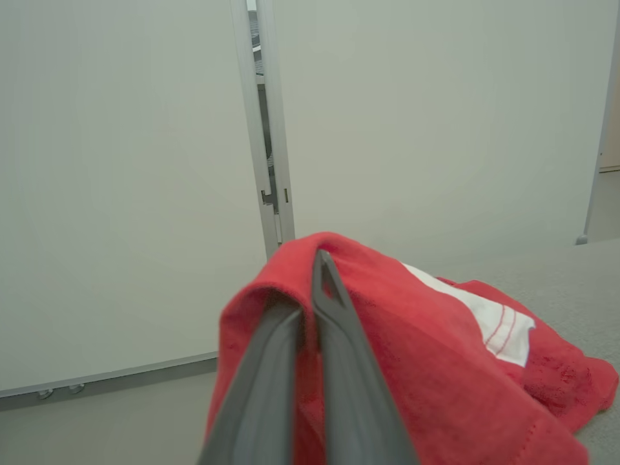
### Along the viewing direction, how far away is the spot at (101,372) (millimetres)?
792mm from the camera.

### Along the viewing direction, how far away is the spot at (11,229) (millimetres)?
655mm from the camera.

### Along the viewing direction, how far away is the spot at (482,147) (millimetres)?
860mm from the camera.

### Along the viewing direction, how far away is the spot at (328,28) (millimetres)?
697mm from the camera.

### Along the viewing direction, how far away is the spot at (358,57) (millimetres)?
728mm from the camera.

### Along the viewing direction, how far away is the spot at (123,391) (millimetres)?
831mm from the camera.

